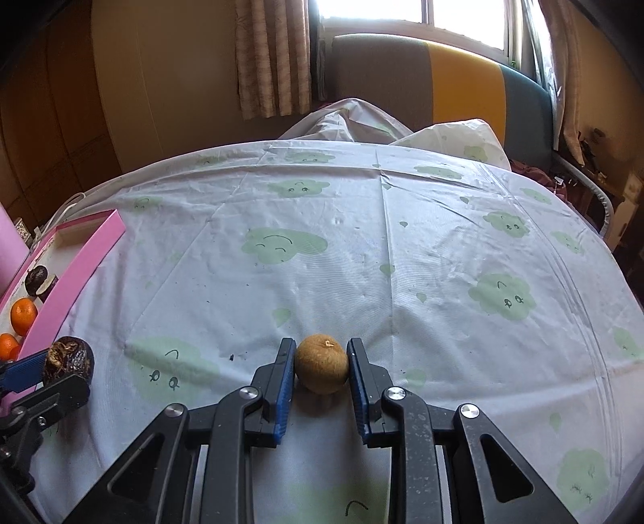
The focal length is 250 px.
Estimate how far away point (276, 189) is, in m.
0.256
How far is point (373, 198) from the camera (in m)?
0.233
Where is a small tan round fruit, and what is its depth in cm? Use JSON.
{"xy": [321, 369], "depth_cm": 10.2}
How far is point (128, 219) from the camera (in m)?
0.245
